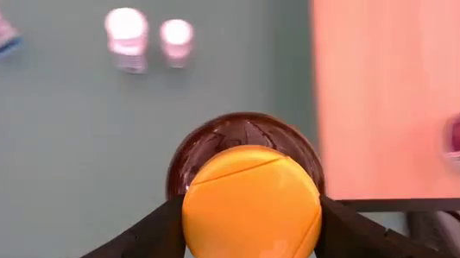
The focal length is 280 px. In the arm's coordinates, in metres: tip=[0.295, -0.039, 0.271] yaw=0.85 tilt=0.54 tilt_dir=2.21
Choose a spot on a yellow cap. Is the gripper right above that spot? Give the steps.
Yellow cap: pixel (253, 206)
Going straight down, the gripper lands at: (245, 204)
Offset right in the picture: about -0.003 m
Offset up in the picture: about -0.001 m
Picture right, in the arm's axes = (cos(yaw), sin(yaw)) = (cos(0.85), sin(0.85)) = (0.660, 0.751)
Picture up, in the arm's axes = (-sin(yaw), cos(yaw)) = (-0.751, 0.660)
Move = offset right * picture right + offset up * picture up = -0.003 * (0.660, 0.751) + (-0.001) * (-0.751, 0.660) = (-0.001, -0.003) m
Goal = tip + move = (0.295, -0.039) + (-0.001, -0.003) = (0.294, -0.042) m
Distance to move = sqrt((-0.001)^2 + (-0.003)^2) = 0.003 m
Lined up (within 0.02 m)? 0.003 < 0.02, so yes
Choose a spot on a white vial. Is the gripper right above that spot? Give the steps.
White vial: pixel (126, 24)
Going straight down, the gripper lands at: (245, 204)
Offset right in the picture: about -0.096 m
Offset up in the picture: about 0.206 m
Picture right, in the arm's axes = (cos(yaw), sin(yaw)) = (cos(0.85), sin(0.85)) = (0.660, 0.751)
Picture up, in the arm's axes = (-sin(yaw), cos(yaw)) = (-0.751, 0.660)
Move = offset right * picture right + offset up * picture up = -0.096 * (0.660, 0.751) + 0.206 * (-0.751, 0.660) = (-0.218, 0.064) m
Goal = tip + move = (0.295, -0.039) + (-0.218, 0.064) = (0.077, 0.025) m
Distance to move = sqrt((-0.218)^2 + 0.064^2) = 0.227 m
Lined up (within 0.02 m)? 0.227 >= 0.02, so no
